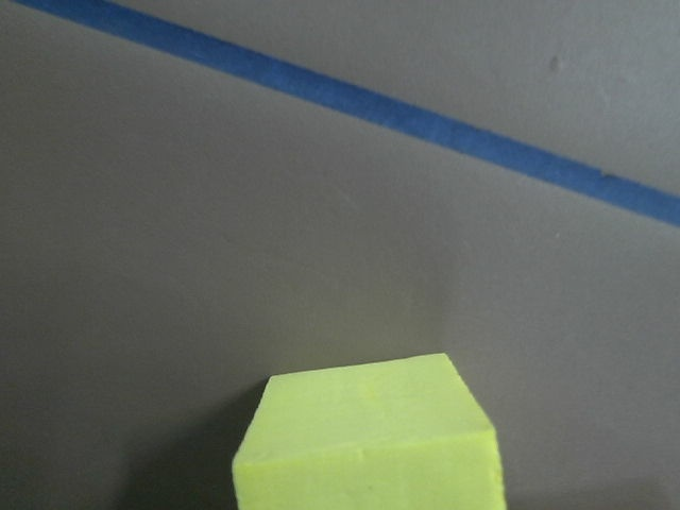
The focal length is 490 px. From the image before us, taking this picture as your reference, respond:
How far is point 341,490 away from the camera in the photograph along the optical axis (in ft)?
0.377

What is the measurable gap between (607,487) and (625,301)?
6.9 centimetres

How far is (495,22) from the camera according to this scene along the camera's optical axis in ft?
0.534

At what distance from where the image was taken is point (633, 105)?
16.6 centimetres

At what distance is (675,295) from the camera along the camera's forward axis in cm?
17.2

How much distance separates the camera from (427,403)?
0.134 m

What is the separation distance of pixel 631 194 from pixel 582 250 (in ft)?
0.082

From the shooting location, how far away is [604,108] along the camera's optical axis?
0.166m

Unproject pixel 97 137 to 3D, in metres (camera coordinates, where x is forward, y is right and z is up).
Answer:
(0.166, -0.082, 0.040)

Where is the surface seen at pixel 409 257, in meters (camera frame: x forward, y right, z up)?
(0.170, 0.024, 0.000)

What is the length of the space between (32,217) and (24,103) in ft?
0.125

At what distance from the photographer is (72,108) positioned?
6.49 inches

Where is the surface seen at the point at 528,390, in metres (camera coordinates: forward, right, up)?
(0.175, 0.067, -0.047)

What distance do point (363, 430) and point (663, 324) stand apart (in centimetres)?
12.1

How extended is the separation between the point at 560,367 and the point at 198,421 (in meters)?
0.130

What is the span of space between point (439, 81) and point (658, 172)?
81mm

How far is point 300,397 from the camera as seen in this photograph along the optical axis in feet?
0.493

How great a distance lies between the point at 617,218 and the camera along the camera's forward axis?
0.170 meters
